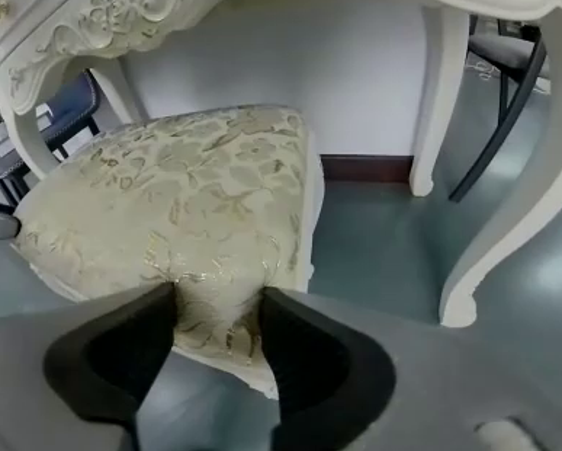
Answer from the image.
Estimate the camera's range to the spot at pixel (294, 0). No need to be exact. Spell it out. three hundred fifty millimetres
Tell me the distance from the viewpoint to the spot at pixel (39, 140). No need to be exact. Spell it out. two hundred eighty-one millimetres
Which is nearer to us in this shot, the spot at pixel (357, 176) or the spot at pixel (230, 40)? the spot at pixel (230, 40)
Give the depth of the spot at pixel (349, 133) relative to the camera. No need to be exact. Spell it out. six hundred eighteen millimetres
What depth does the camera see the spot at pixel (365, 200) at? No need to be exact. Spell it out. six hundred eighty-six millimetres
